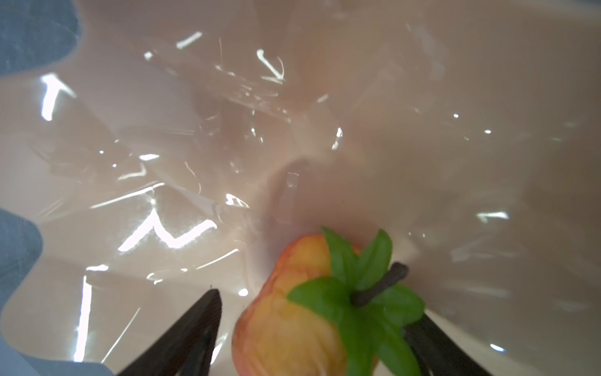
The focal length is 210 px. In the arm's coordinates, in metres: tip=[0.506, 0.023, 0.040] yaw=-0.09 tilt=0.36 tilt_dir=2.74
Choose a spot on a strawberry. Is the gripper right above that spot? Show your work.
Strawberry: pixel (293, 325)
Where the gripper would land: (301, 301)
Error right in the picture: about 0.003 m
Error up in the picture: about 0.008 m (measured parallel to the ground, though from here the point appears below the landing spot)
Picture right, in the arm's axes = (cos(yaw), sin(yaw)) = (cos(-0.09), sin(-0.09)) = (0.996, -0.090)
Picture up, in the arm's axes = (-sin(yaw), cos(yaw)) = (0.090, 0.996)
Move = error right * picture right + error up * picture up = 0.003 * (0.996, -0.090) + 0.008 * (0.090, 0.996) = (0.004, 0.008) m
Goal = tip + move = (0.506, 0.023) + (0.004, 0.008) = (0.510, 0.031) m
Distance to move = sqrt(0.004^2 + 0.008^2) = 0.009 m
Lined up (within 0.02 m)? 0.009 < 0.02, so yes
